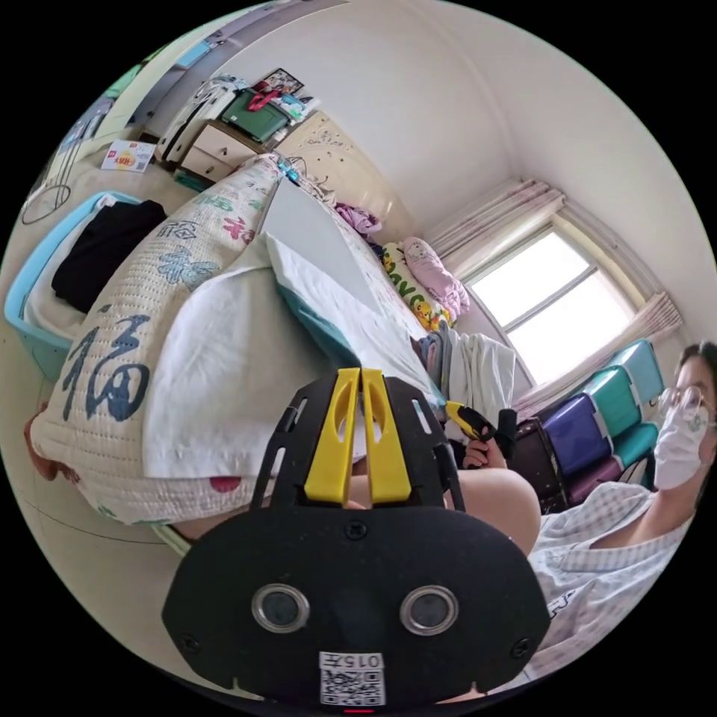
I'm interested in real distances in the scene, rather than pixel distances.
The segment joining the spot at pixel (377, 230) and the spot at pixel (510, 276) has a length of 155.6 cm.
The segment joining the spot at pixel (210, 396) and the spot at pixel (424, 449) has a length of 15.9 cm.
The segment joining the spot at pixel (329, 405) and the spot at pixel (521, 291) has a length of 253.4 cm.
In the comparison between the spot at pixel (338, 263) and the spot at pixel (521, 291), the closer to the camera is the spot at pixel (338, 263).
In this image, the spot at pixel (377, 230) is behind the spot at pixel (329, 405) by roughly 181.5 cm.
